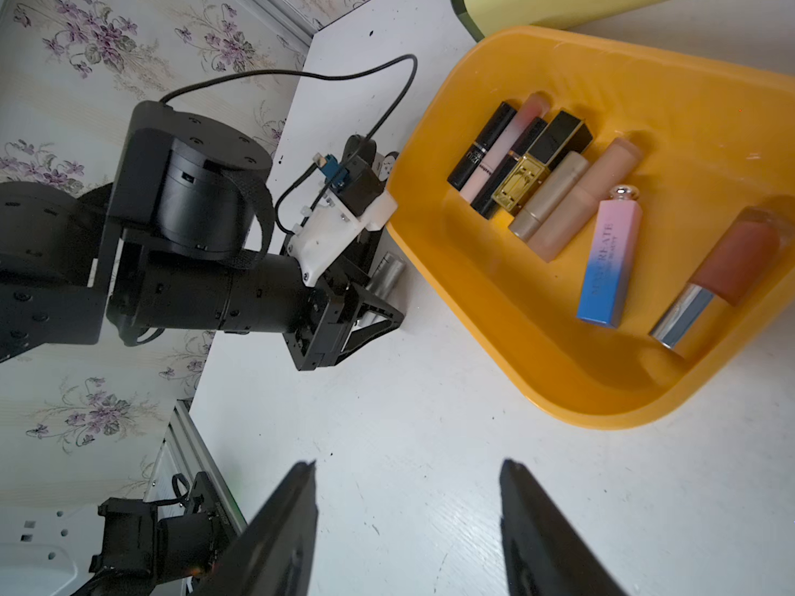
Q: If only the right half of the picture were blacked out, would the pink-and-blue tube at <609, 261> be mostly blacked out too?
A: Yes
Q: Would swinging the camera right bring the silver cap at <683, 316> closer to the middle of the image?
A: Yes
